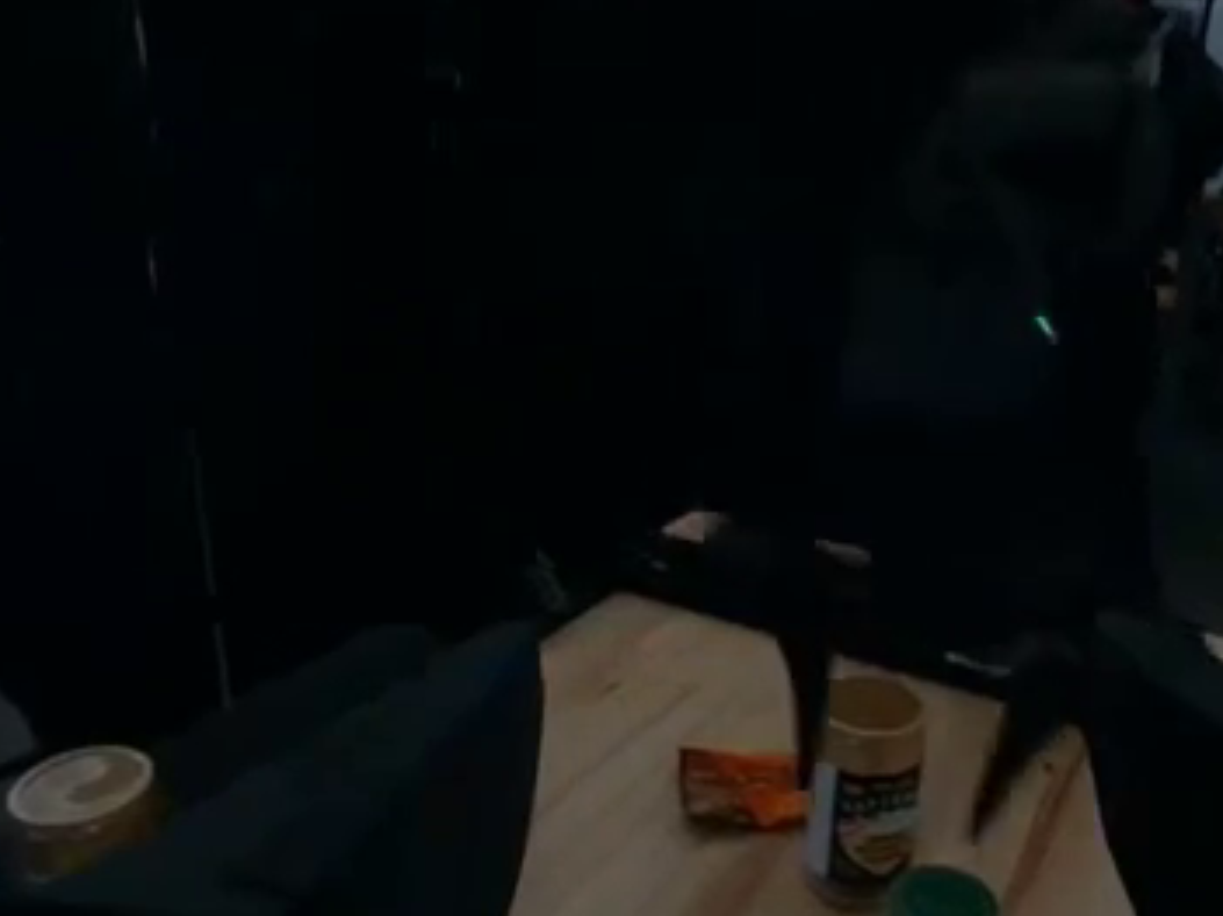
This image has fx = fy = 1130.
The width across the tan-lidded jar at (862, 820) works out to 5.3 centimetres.
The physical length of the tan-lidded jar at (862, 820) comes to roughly 11.9 centimetres.
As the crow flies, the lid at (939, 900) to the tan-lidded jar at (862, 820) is 12.4 centimetres.
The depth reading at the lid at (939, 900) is 45.2 centimetres.
